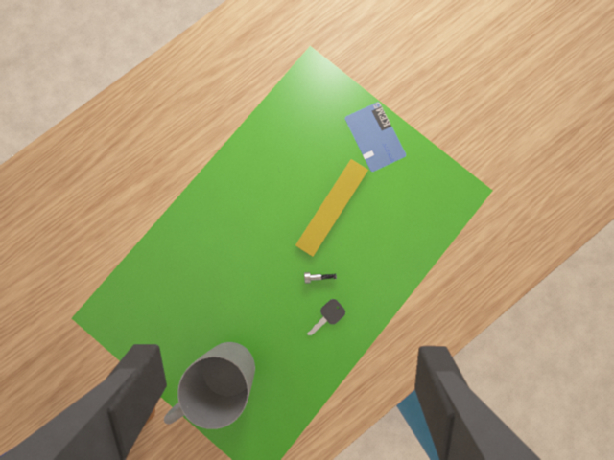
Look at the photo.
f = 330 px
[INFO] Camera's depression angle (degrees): 85
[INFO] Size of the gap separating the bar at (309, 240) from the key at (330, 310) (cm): 6.1
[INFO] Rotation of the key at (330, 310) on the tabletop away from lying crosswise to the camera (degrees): 41
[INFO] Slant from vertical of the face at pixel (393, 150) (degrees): 90
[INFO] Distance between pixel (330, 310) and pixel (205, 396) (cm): 18.6
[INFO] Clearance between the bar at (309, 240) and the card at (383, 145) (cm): 0.5
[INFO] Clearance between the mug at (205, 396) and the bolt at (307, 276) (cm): 11.3
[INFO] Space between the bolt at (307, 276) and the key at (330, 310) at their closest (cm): 2.6
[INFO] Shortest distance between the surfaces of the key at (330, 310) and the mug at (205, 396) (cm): 7.7
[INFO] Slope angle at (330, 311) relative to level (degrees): 0
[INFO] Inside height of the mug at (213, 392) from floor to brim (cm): 7.2
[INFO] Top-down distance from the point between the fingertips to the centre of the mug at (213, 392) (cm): 14.4
